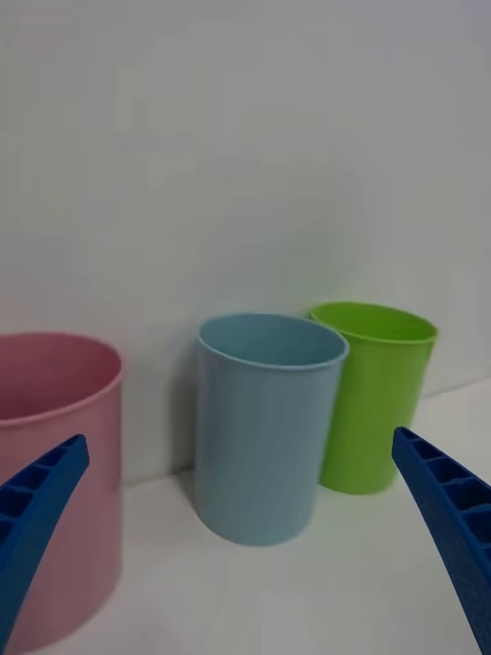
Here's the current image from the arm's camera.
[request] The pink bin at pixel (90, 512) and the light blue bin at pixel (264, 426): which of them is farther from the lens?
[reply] the light blue bin
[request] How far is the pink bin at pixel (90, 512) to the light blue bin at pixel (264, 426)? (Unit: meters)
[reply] around 0.166 metres
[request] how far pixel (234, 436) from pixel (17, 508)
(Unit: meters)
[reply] around 0.289 metres
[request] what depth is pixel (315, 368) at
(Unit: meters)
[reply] around 0.370 metres
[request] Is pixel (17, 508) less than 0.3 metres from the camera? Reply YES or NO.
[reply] YES
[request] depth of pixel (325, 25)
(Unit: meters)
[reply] around 0.445 metres
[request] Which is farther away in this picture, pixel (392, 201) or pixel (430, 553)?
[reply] pixel (392, 201)
